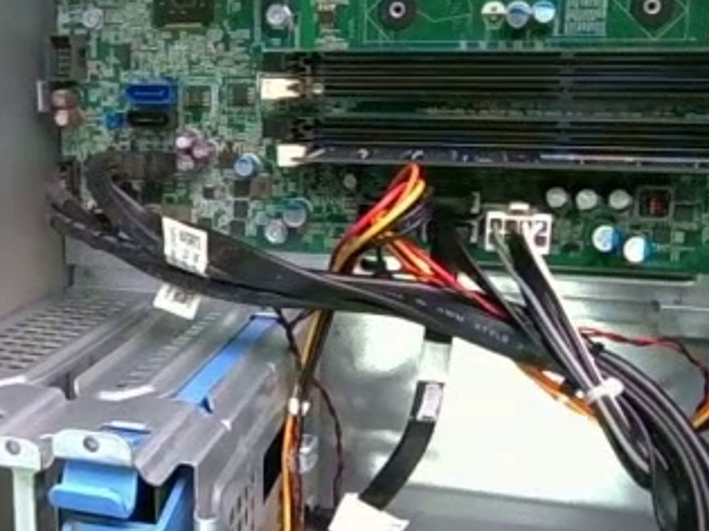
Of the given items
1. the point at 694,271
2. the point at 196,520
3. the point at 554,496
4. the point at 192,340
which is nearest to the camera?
the point at 196,520

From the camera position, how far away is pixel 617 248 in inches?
11.32

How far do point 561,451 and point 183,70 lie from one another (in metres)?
0.184

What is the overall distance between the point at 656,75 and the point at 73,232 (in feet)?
0.587

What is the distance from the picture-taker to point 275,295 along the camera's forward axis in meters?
0.240

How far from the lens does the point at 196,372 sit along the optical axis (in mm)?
236

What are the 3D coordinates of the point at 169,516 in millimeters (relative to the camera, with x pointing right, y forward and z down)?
(-38, 184, 52)

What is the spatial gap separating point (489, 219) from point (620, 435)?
7.2cm

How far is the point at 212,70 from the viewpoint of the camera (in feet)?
0.967

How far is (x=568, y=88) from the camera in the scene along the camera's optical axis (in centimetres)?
27.6

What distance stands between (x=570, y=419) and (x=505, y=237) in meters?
0.086

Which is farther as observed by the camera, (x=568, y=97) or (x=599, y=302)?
(x=599, y=302)

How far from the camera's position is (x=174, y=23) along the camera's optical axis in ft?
0.958

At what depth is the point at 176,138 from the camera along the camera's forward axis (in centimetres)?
29.8

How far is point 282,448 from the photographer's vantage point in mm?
259

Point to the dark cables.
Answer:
(588,370)

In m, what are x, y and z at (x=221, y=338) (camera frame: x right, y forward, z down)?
(-0.040, 0.269, 0.022)

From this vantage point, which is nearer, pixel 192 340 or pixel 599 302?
pixel 192 340
